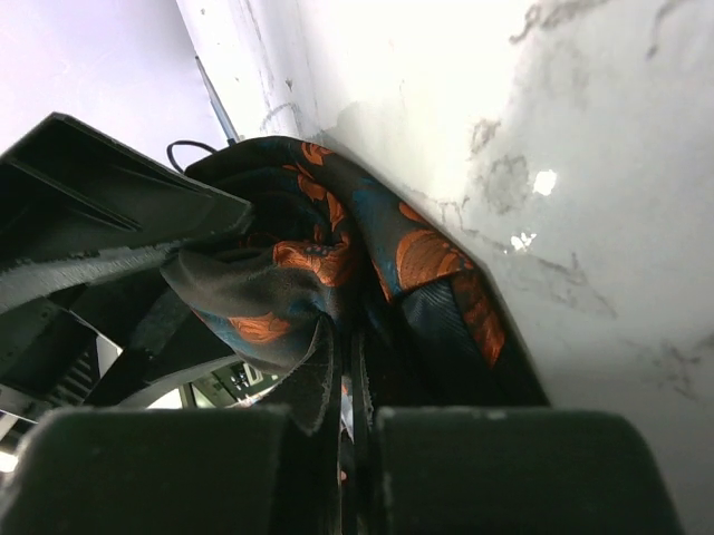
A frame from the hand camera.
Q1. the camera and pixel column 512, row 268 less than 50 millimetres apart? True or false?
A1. false

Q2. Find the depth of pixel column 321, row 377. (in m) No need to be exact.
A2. Roughly 0.09 metres.

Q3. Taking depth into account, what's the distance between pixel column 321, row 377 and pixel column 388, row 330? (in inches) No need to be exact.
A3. Around 1 inch, point to point.

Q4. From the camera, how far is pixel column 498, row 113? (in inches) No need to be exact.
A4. Close to 2 inches.

